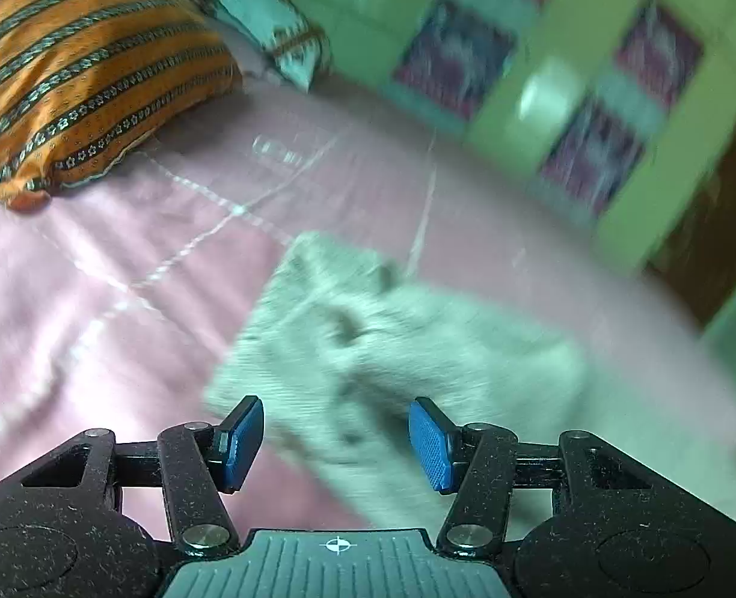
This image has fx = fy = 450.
Which is the more faraway one, point 462,133 or point 432,282? -> point 462,133
From where this photo was taken, how far away is point 178,346 in cm? -> approx. 20.4 cm
Which is nearest the camera out of point 225,244 and point 645,93? -> point 225,244
For this image, determine the depth of point 113,252. Report lengths in cm. -> approx. 23.0 cm
Kindly provide the distance between point 225,244 and point 645,93. Report lengths in cm. -> approx. 212.3 cm
Does point 513,294 sit beyond the 60 cm mark from the camera? -> no
Distance of point 113,252 relative to point 432,282 in cm? -> approx. 28.1 cm
